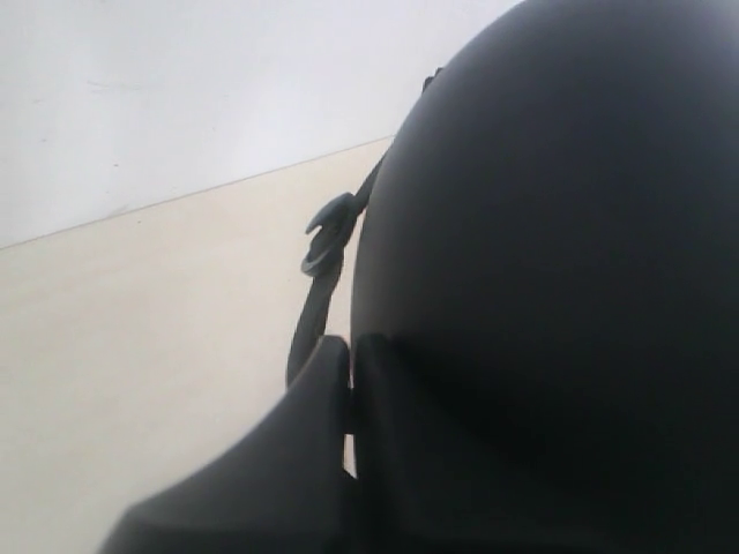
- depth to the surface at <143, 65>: 47.0 centimetres
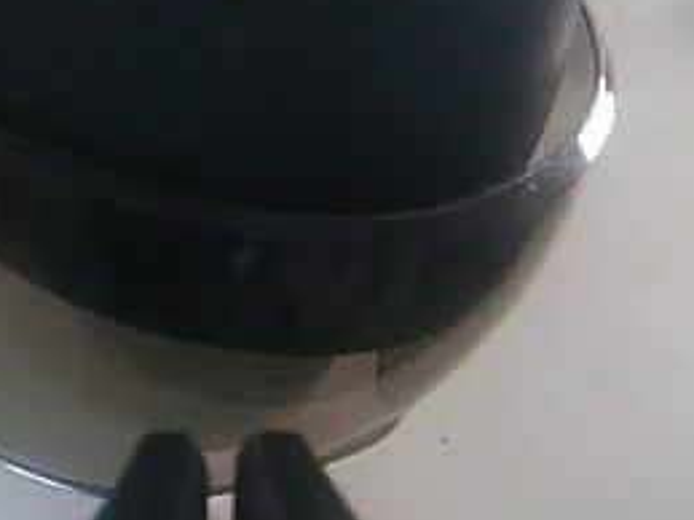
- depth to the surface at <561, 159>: 30.0 centimetres
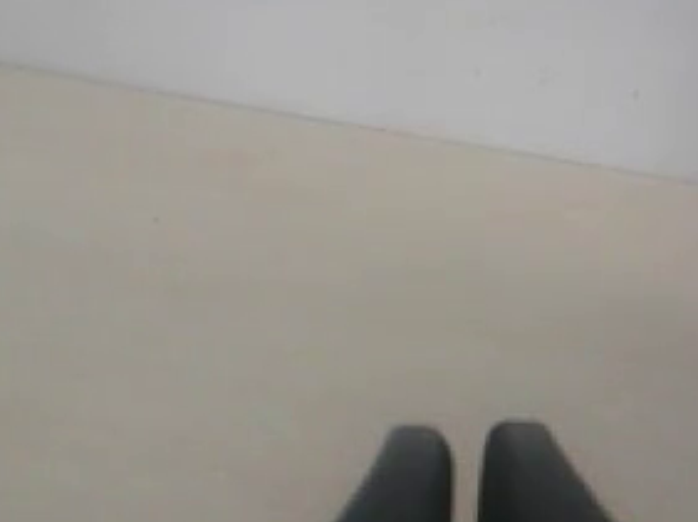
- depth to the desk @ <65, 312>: 51.3 centimetres
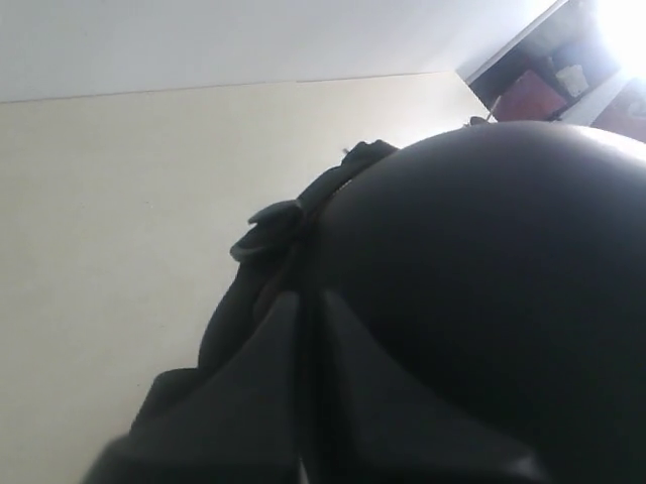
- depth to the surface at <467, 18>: 142.9 centimetres
